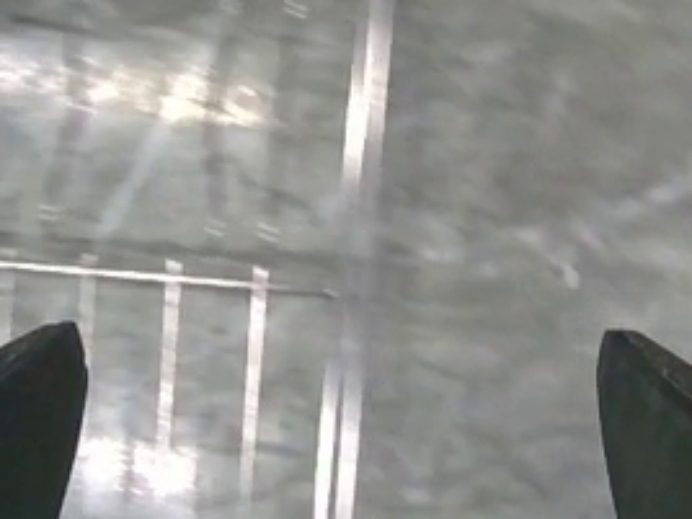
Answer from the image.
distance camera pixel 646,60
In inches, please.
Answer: 14 inches or so.
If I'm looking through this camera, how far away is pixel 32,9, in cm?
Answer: Its depth is about 38 centimetres.
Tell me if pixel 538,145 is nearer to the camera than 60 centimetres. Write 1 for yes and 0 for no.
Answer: 1
